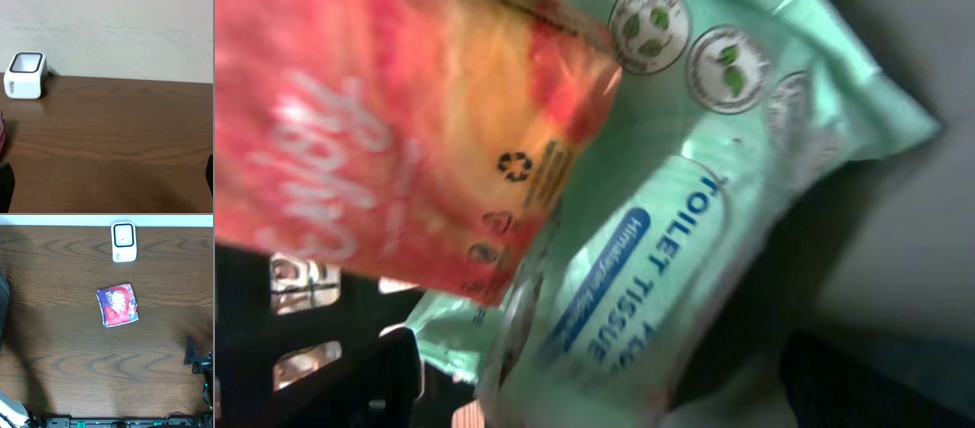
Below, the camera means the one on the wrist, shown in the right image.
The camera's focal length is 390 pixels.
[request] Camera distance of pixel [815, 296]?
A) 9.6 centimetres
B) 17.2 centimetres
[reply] A
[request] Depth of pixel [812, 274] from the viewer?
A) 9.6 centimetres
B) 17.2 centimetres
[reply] A
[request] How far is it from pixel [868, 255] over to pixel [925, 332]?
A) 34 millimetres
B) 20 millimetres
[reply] B
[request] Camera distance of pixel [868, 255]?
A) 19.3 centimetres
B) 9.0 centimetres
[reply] B
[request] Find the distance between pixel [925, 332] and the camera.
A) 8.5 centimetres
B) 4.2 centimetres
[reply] A
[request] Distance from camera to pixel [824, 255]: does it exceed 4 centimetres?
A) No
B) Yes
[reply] B
